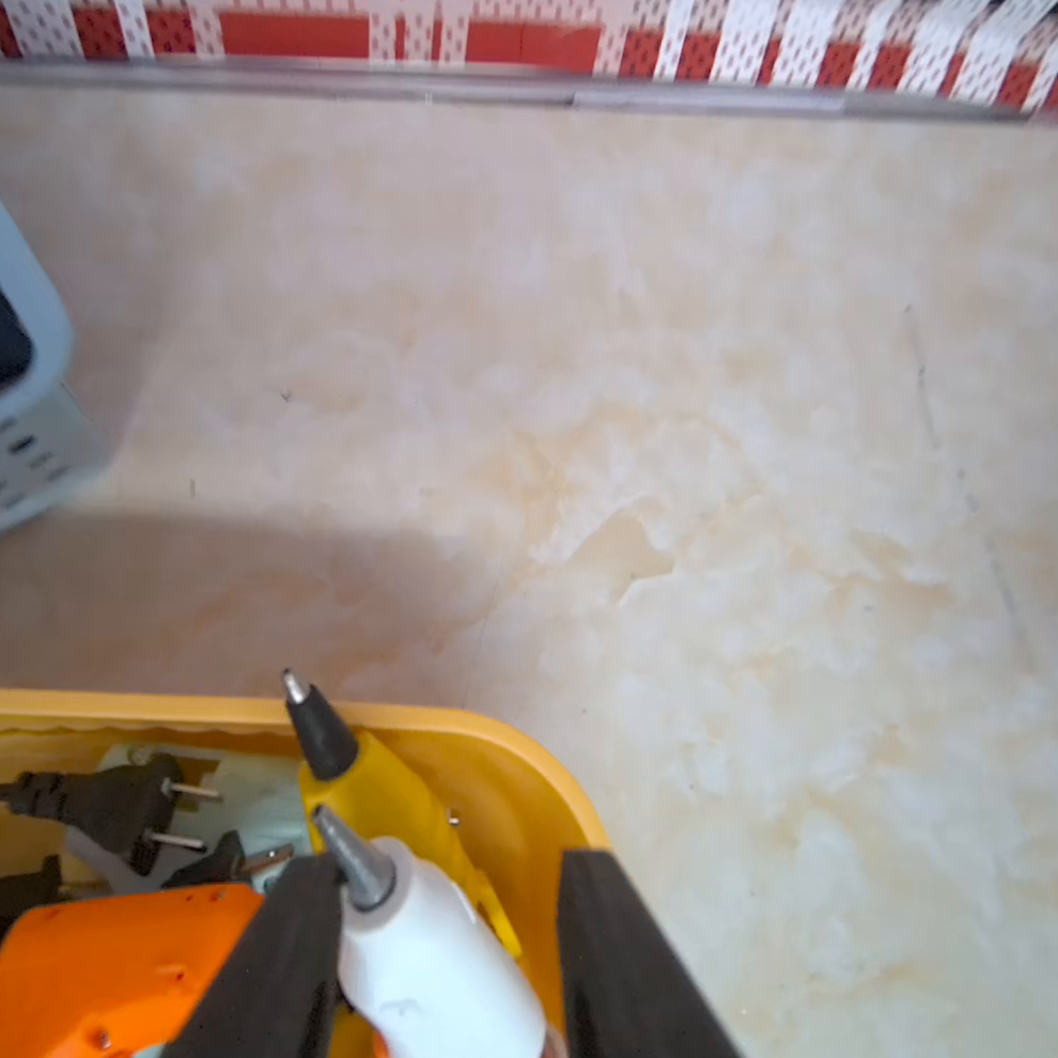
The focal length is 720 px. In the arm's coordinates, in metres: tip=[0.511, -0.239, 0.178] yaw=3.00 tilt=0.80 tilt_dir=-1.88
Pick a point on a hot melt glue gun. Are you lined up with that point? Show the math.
Hot melt glue gun: at (440, 970)
Going straight down, the gripper lands at: (398, 838)
Gap right in the picture ≈ 0.008 m
Gap up in the picture ≈ -0.022 m
Picture right, in the arm's axes = (cos(yaw), sin(yaw)) = (cos(3.00), sin(3.00)) = (-0.990, 0.141)
Picture up, in the arm's axes = (-sin(yaw), cos(yaw)) = (-0.141, -0.990)
Move = gap right * picture right + gap up * picture up = 0.008 * (-0.990, 0.141) + (-0.022) * (-0.141, -0.990) = (-0.005, 0.023) m
New position = tip + move = (0.511, -0.239) + (-0.005, 0.023) = (0.506, -0.216) m
Length of the move = sqrt((-0.005)^2 + 0.023^2) = 0.024 m
Lined up (within 0.02 m)? 0.024 >= 0.02, so no
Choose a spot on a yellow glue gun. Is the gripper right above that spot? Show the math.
Yellow glue gun: at (373, 783)
Going straight down, the gripper lands at: (398, 838)
Gap right in the picture ≈ -0.004 m
Gap up in the picture ≈ 0.008 m
Picture right, in the arm's axes = (cos(yaw), sin(yaw)) = (cos(3.00), sin(3.00)) = (-0.990, 0.141)
Picture up, in the arm's axes = (-sin(yaw), cos(yaw)) = (-0.141, -0.990)
Move = gap right * picture right + gap up * picture up = -0.004 * (-0.990, 0.141) + 0.008 * (-0.141, -0.990) = (0.003, -0.008) m
New position = tip + move = (0.511, -0.239) + (0.003, -0.008) = (0.514, -0.247) m
Length of the move = sqrt(0.003^2 + (-0.008)^2) = 0.009 m
Lined up (within 0.02 m)? 0.009 < 0.02, so yes
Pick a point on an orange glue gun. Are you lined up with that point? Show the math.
Orange glue gun: at (52, 984)
Going straight down, the gripper lands at: (398, 838)
Gap right in the picture ≈ -0.074 m
Gap up in the picture ≈ -0.032 m
Picture right, in the arm's axes = (cos(yaw), sin(yaw)) = (cos(3.00), sin(3.00)) = (-0.990, 0.141)
Picture up, in the arm's axes = (-sin(yaw), cos(yaw)) = (-0.141, -0.990)
Move = gap right * picture right + gap up * picture up = -0.074 * (-0.990, 0.141) + (-0.032) * (-0.141, -0.990) = (0.078, 0.021) m
New position = tip + move = (0.511, -0.239) + (0.078, 0.021) = (0.589, -0.218) m
Length of the move = sqrt(0.078^2 + 0.021^2) = 0.081 m
Lined up (within 0.02 m)? 0.081 >= 0.02, so no
